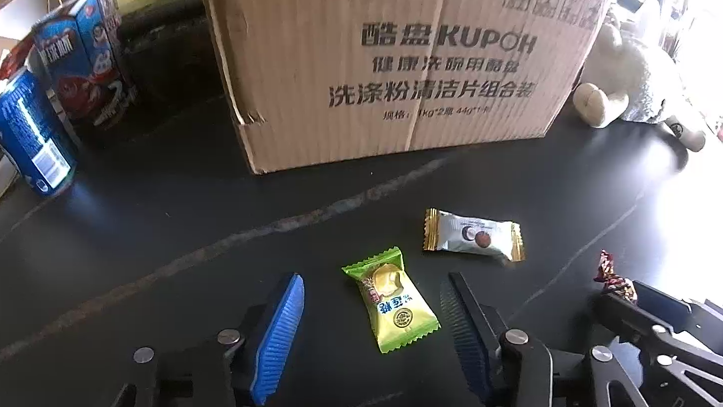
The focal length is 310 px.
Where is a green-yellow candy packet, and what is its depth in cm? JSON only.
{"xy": [401, 317], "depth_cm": 13.2}
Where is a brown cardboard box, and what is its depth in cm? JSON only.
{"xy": [365, 31], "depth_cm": 12.2}
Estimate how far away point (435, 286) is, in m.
0.149
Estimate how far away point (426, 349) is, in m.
0.129
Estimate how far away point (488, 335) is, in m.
0.078
